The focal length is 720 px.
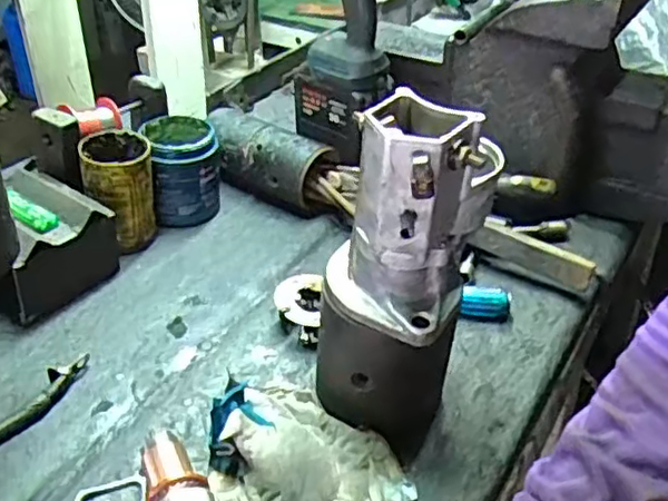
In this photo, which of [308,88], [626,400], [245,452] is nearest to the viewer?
[626,400]

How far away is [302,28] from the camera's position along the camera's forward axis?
1645 millimetres

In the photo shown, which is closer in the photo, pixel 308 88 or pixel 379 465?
pixel 379 465

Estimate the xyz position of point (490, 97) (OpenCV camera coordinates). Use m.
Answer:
(0.182, -0.179, 0.844)

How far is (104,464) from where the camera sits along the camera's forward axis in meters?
0.569

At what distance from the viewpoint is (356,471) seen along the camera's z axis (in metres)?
0.552

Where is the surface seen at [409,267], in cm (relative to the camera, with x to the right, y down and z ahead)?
(5.5, 1.3, 52.7)

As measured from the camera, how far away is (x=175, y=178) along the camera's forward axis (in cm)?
79.8

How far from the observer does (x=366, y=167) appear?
497 mm

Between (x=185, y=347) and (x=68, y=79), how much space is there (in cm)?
85.6

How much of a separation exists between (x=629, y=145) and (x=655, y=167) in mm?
43

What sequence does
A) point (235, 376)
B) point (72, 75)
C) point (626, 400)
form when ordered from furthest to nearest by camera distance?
point (72, 75) > point (235, 376) > point (626, 400)

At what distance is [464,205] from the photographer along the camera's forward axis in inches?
21.33

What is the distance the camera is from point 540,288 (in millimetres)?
759

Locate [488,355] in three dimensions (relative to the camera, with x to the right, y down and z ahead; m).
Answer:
(0.147, 0.101, 0.691)

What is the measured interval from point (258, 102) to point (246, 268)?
44.3cm

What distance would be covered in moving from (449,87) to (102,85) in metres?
2.031

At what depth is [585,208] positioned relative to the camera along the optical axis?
0.849m

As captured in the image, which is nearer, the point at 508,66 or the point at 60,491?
the point at 60,491

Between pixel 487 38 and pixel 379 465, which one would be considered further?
pixel 487 38

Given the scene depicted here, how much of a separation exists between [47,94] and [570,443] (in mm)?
1272

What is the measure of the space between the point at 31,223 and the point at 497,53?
53.1cm

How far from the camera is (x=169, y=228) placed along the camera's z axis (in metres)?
0.818
